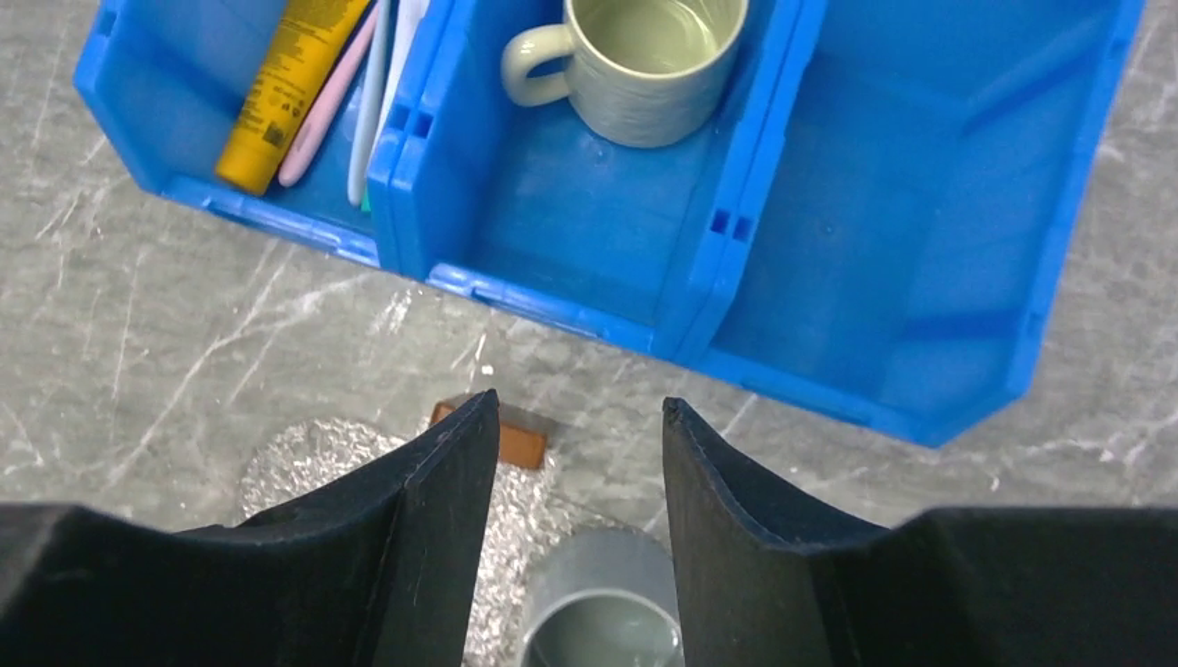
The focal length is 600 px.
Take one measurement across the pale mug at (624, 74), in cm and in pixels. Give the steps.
Actual size ≈ 12.1 cm
Edge pixels: (502, 74), (729, 74)
Size in pixels = 729 - 502 = 227 px
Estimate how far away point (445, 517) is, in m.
0.098
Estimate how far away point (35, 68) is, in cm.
38.4
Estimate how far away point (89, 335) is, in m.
0.378
